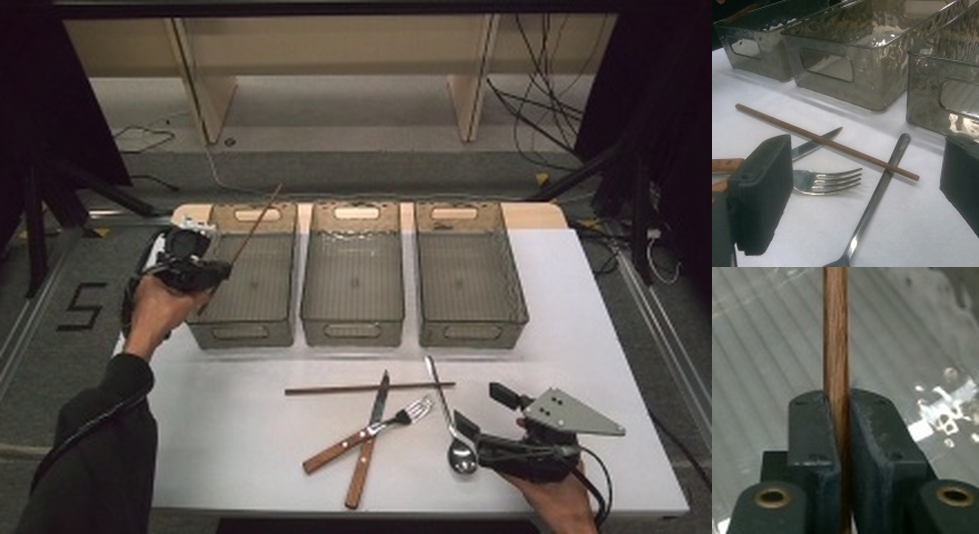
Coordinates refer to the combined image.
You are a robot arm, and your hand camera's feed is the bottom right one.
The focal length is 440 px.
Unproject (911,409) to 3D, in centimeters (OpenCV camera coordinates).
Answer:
(3.1, 0.4, 21.5)

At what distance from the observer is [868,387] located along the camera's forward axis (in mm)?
219

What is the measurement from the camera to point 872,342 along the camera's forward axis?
23.0cm

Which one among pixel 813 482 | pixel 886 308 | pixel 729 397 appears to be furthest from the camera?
pixel 886 308

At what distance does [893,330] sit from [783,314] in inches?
2.32

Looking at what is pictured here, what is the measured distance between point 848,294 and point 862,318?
0.018 metres

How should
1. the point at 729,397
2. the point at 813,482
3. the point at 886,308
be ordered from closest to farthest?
the point at 813,482 < the point at 729,397 < the point at 886,308

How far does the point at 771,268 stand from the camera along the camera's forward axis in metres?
0.248

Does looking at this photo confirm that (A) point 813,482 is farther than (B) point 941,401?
No

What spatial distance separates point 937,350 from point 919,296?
0.107 ft

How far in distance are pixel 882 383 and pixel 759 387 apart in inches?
2.41

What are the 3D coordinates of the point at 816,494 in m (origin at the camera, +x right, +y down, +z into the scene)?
(-0.005, 0.016, 0.074)

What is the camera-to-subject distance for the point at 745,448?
0.202 m

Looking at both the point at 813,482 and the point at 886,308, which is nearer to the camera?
the point at 813,482

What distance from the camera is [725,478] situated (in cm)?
19.5

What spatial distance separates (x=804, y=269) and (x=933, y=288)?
74 millimetres

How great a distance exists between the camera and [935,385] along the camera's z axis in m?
0.221

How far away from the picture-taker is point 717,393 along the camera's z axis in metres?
0.213

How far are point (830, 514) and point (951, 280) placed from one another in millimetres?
162

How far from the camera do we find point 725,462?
199 millimetres

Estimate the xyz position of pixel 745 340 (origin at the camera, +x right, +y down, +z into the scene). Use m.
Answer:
(-0.053, -0.031, 0.227)

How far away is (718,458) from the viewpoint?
199 millimetres
